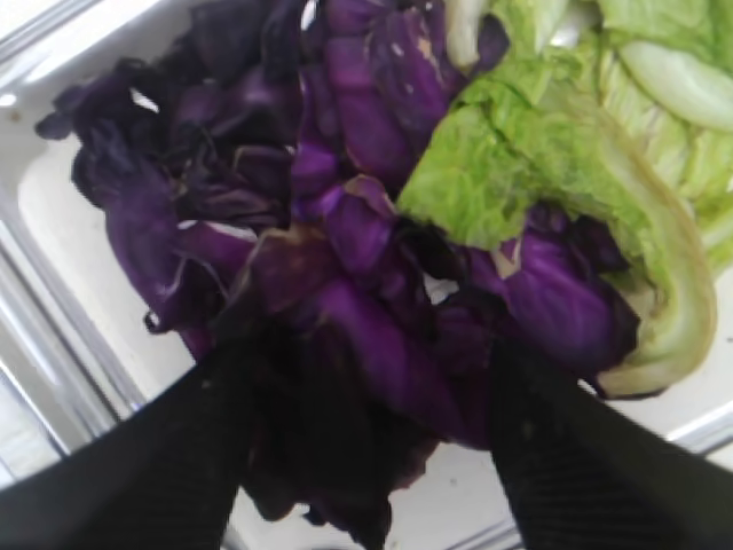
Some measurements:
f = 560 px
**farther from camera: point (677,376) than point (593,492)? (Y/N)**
Y.

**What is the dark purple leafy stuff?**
Pieces of purple cabbage

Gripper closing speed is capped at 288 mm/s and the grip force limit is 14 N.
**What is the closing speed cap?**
The closing speed is capped at 288 mm/s.

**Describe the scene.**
A shiny metal tray holds a pile of torn purple leaves, with pale green leaves at the upper right. Two dark, blurry gripper fingers reach in from the bottom of the view. The tray's bright rim shows along the left side.

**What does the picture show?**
Dark gripper fingers are over purple and green leafy vegetables in a shiny metal tray.

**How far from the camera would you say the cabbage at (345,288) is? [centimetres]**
12.5

